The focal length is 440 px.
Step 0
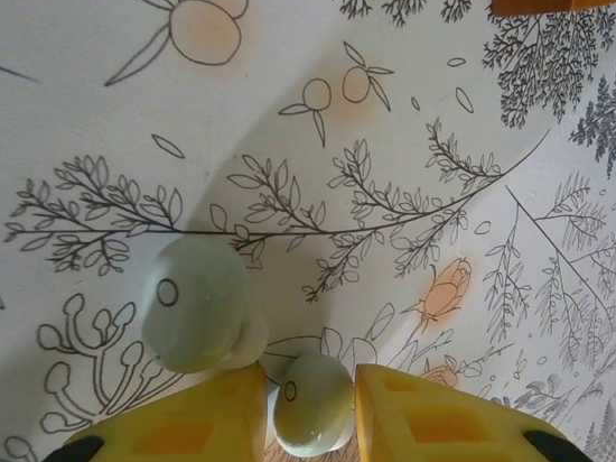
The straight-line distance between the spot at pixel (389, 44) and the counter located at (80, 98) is fifty-six millimetres.
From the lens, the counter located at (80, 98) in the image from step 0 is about fifty-eight millimetres away.
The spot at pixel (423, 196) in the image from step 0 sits one hundred four millimetres from the camera.
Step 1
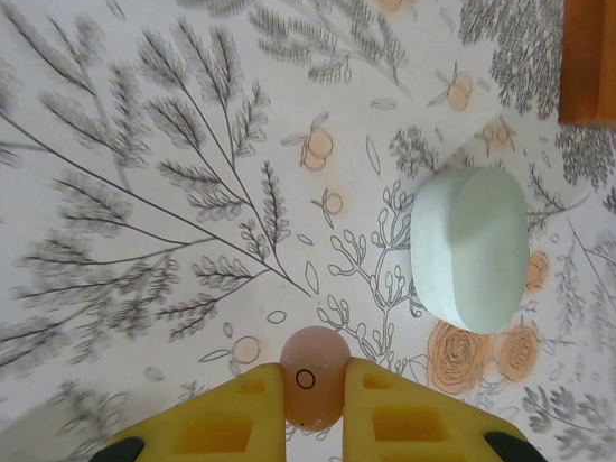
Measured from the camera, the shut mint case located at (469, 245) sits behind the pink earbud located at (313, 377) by fifty-nine millimetres.
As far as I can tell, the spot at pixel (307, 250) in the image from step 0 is eighty-nine millimetres from the camera.
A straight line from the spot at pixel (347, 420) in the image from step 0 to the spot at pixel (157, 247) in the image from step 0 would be sixty-two millimetres long.
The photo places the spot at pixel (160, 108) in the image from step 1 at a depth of one hundred eighteen millimetres.
